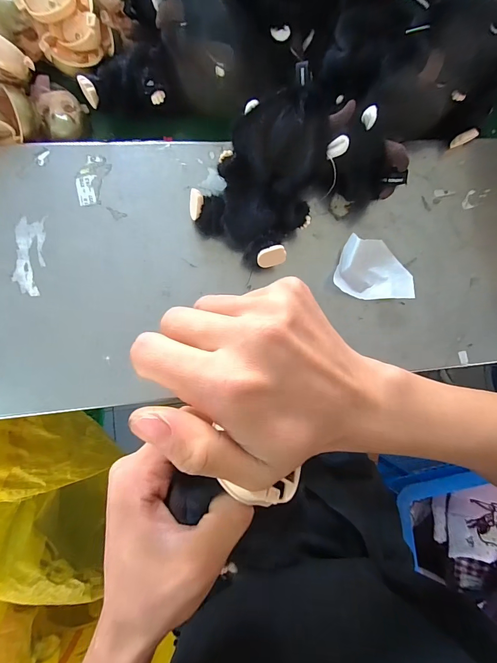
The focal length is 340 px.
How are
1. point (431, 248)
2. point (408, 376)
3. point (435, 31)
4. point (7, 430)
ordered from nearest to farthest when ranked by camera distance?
1. point (408, 376)
2. point (435, 31)
3. point (431, 248)
4. point (7, 430)

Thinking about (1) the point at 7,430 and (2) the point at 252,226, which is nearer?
(2) the point at 252,226

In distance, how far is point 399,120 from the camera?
1.007ft

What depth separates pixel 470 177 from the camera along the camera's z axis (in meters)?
0.357

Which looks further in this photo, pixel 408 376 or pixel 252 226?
pixel 252 226

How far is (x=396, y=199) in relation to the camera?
34.4cm

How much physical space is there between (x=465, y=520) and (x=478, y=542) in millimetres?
33

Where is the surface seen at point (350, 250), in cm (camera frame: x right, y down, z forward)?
(9.6, -7.6, 31.8)

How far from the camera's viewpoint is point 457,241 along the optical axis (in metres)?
0.349

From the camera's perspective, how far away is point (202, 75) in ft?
1.015

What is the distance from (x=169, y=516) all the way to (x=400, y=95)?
0.365 meters

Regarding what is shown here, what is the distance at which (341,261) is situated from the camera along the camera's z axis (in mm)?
325

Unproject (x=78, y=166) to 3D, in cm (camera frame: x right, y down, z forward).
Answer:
(-15.3, -14.8, 30.2)

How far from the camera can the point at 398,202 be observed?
345mm

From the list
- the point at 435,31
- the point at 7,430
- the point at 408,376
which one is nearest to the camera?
the point at 408,376

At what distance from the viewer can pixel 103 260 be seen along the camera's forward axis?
0.303 m

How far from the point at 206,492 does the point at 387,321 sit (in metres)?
0.246

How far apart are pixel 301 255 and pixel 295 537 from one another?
294mm

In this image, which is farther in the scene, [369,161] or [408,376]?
[369,161]

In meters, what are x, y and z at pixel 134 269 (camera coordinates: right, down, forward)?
(-0.104, -0.057, 0.307)

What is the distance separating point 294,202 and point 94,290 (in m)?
0.195

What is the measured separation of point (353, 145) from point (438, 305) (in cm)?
17.9

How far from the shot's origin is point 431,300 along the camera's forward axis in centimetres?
34.4
